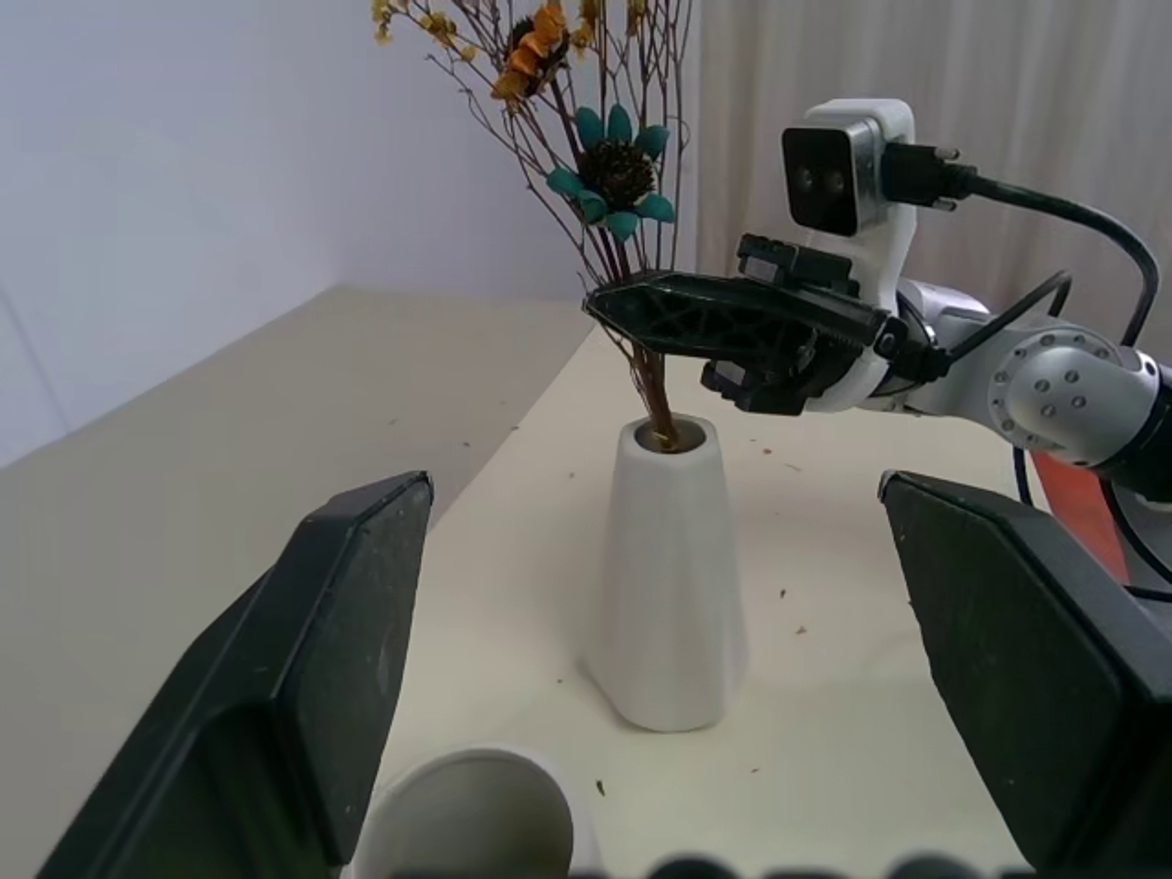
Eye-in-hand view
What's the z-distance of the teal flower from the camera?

8.6 inches

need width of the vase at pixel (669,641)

2.3 inches

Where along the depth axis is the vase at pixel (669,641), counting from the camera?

12.2 inches

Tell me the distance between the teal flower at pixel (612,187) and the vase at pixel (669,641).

7.5 inches

